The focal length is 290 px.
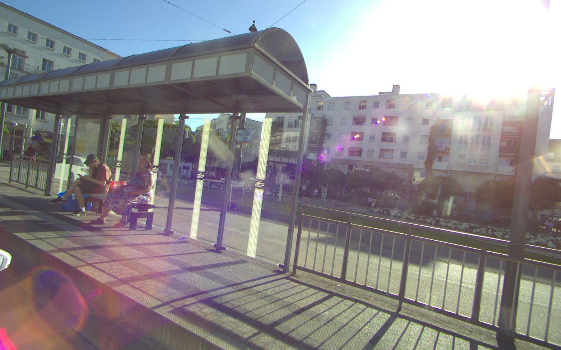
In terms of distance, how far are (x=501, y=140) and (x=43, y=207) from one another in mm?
56398

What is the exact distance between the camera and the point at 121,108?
21.4ft

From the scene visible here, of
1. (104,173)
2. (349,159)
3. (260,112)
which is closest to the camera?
(260,112)

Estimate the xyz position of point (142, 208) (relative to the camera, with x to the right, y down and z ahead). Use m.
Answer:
(-2.56, 0.45, 5.29)

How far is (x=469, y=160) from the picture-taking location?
47.0 m

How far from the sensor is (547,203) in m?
29.4

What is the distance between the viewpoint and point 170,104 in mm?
5691

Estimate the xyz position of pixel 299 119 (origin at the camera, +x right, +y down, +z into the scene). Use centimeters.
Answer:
(25, -88, 413)

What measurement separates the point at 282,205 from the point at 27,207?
12.3 metres

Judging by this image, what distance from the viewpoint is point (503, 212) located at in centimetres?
4342

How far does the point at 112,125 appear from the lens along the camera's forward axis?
6.83 metres

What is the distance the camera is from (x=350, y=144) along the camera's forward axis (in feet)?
176

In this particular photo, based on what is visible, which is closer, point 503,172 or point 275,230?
point 275,230

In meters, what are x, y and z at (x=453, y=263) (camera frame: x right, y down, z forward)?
(4.64, 2.10, 7.81)

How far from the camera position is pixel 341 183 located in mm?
47472

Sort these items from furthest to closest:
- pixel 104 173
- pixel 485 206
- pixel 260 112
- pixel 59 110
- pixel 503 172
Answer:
pixel 485 206 → pixel 503 172 → pixel 59 110 → pixel 104 173 → pixel 260 112

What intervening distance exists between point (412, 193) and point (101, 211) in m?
57.0

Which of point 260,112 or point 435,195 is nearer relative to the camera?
point 260,112

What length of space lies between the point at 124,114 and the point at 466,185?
49.7 metres

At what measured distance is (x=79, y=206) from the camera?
6157 mm

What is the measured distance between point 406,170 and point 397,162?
198 cm

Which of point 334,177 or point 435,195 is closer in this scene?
point 435,195

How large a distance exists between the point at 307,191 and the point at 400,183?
16276 millimetres
